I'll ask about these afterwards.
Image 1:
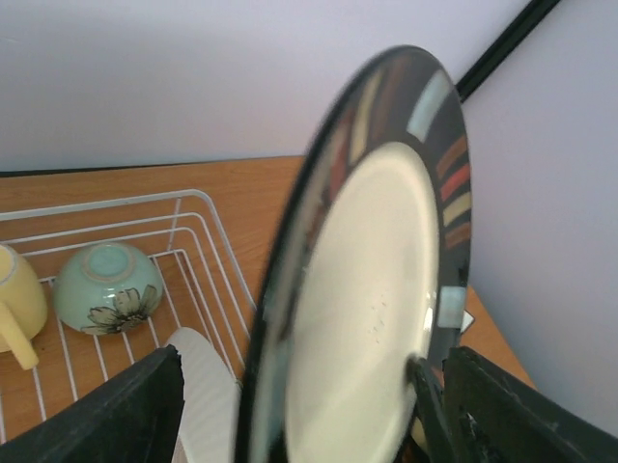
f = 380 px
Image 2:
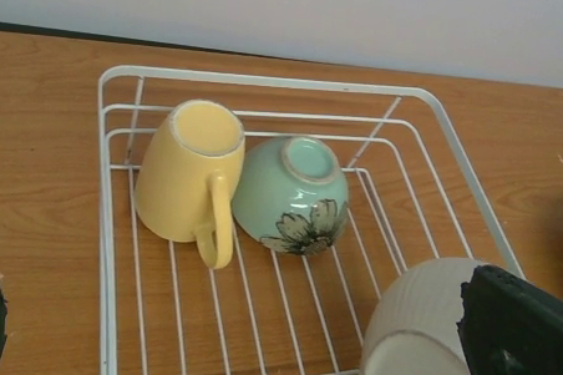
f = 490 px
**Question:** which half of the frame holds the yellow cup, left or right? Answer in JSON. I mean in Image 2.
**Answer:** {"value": "left"}

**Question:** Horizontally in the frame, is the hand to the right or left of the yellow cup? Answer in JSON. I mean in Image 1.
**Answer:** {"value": "right"}

